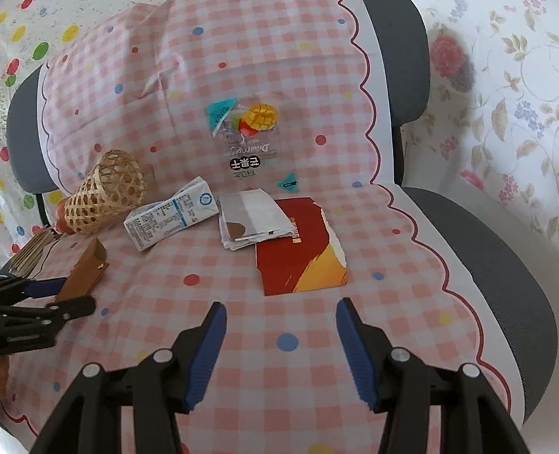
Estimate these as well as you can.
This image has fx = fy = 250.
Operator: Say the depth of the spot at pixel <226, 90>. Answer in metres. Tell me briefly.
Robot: 0.293 metres.
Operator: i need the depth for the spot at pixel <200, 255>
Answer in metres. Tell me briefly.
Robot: About 0.242 metres from the camera.
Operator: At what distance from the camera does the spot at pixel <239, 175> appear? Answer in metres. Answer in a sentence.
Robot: The camera is 0.350 metres from the spot at pixel <239, 175>.
